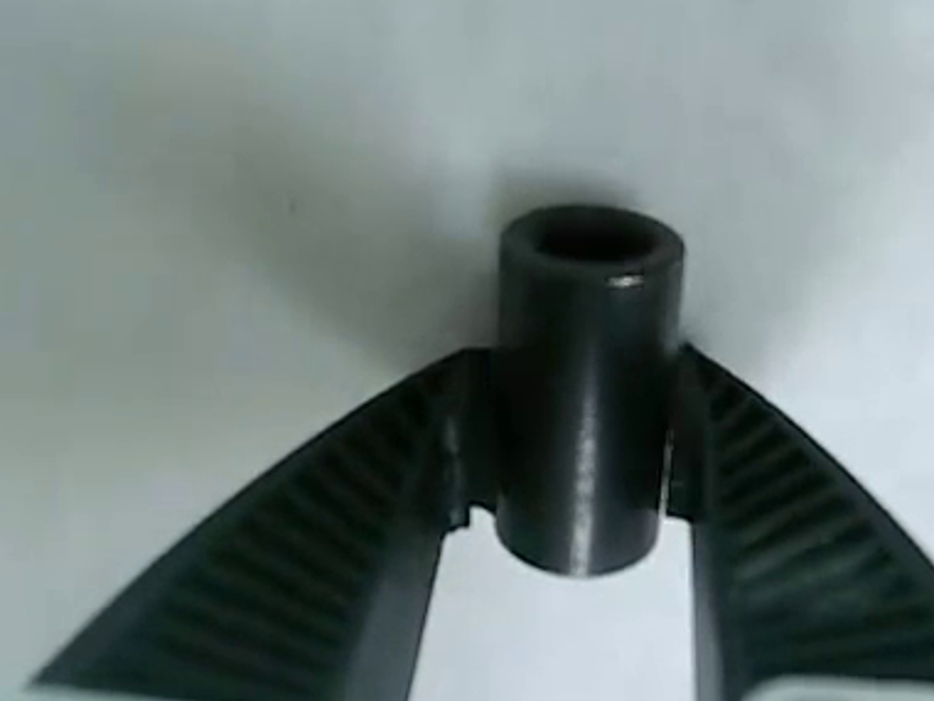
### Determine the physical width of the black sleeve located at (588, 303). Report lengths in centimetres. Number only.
2.0

